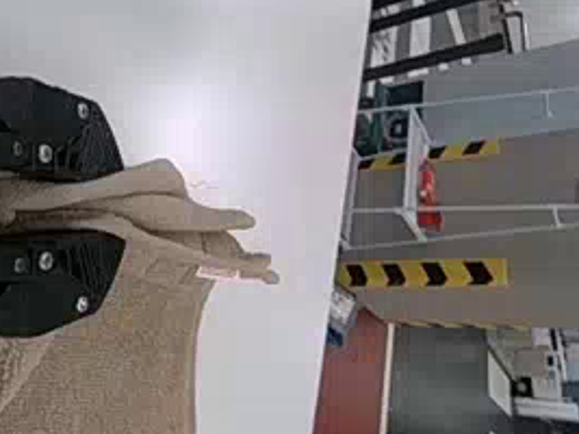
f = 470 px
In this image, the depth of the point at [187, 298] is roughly 303 millimeters.
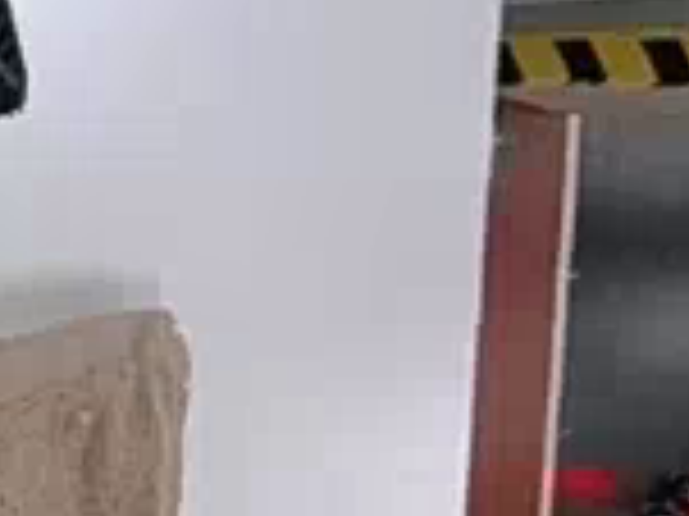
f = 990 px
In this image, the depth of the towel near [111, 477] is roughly 282 millimeters.
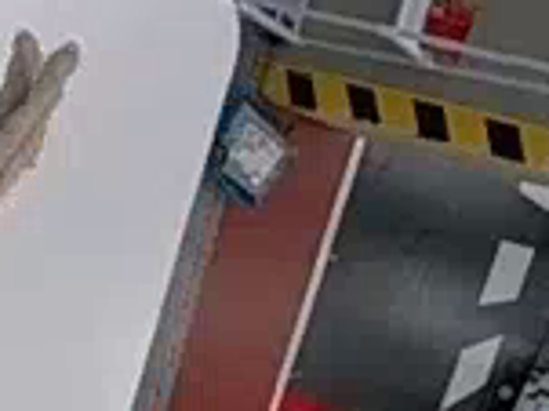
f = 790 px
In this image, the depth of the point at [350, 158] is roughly 3195 millimeters.
